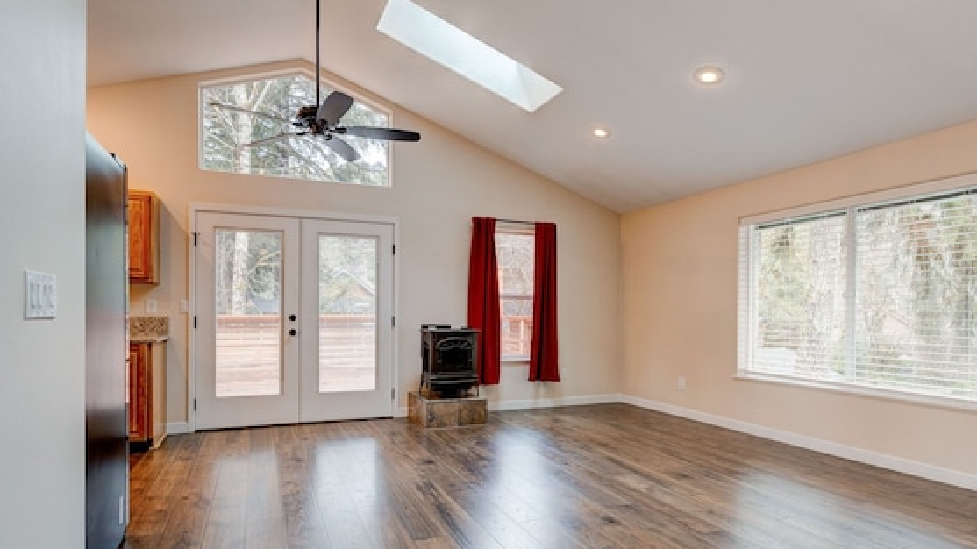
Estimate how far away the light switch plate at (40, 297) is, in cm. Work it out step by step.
Edges: (40, 271), (40, 320)
True span ≈ 13.6 cm
Span in the image = 320 - 271 = 49 px
Focal length ≈ 520 px
Depth = focal length × true span / span in the image = 520 × 13.6 / 49 = 144.3 cm
